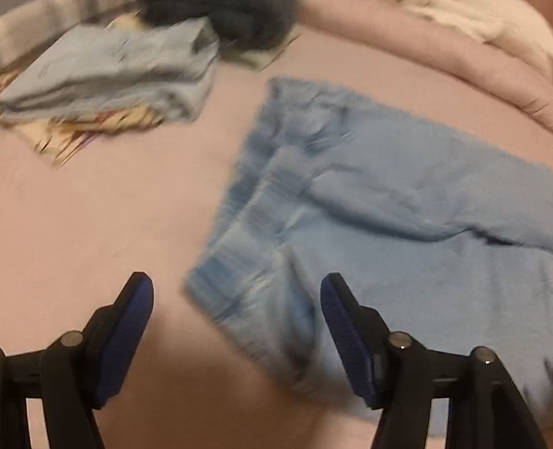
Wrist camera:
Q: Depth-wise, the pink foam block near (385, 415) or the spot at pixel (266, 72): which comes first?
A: Not in the image.
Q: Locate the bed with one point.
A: (14, 223)
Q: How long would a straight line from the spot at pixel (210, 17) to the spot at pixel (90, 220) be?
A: 27.3 cm.
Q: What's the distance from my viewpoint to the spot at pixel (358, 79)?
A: 38.3 cm.
